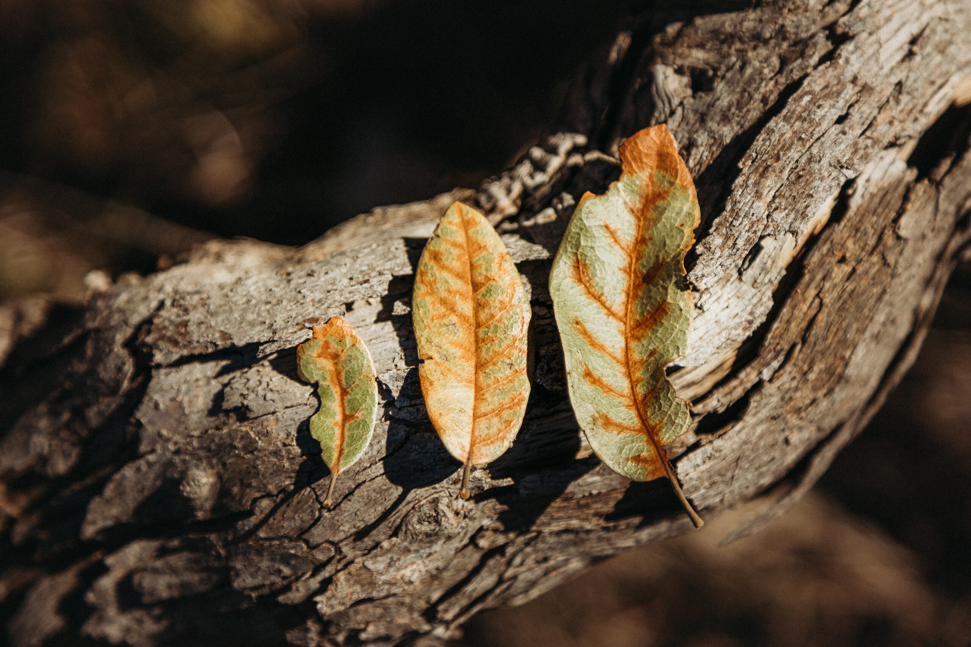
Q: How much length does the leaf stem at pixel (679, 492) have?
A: 1.3 cm
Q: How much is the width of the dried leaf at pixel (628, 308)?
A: 2.1 cm
